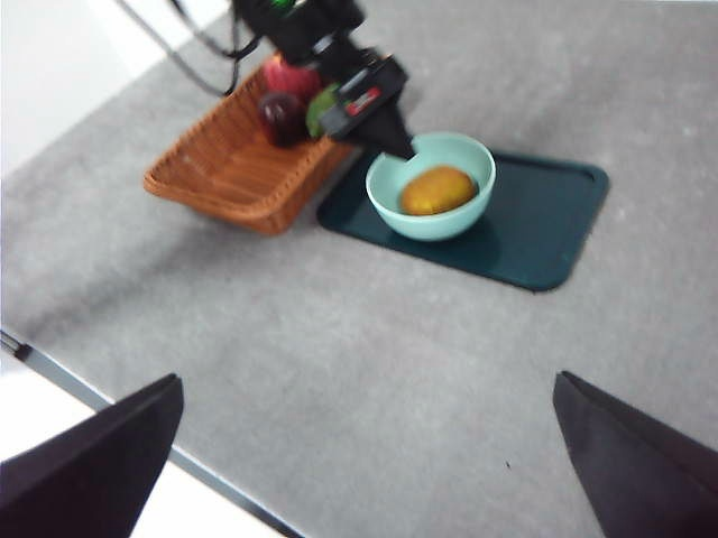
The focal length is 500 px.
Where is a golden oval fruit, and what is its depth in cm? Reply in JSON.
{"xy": [439, 191], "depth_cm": 47.4}
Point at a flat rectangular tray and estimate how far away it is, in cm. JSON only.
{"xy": [539, 224], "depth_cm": 47.7}
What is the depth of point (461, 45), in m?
0.713
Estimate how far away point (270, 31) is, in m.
0.403
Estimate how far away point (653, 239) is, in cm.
44.2
